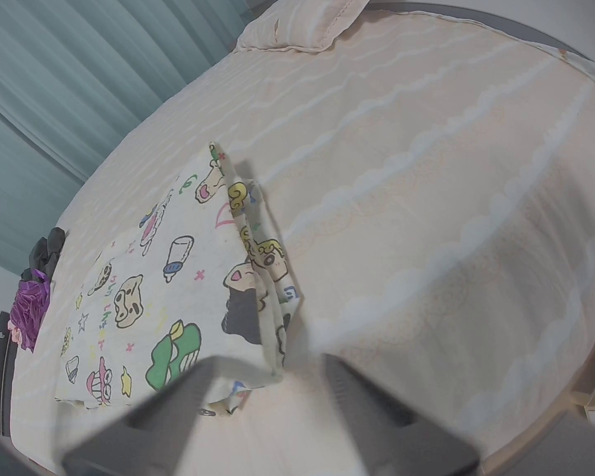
Which of the spot at pixel (195, 121) and the spot at pixel (111, 328) is at the greater distance from the camera?
the spot at pixel (195, 121)
Which is closer: the spot at pixel (405, 200), the spot at pixel (339, 174)?
the spot at pixel (405, 200)
distance camera the spot at pixel (329, 418)
8.9 cm
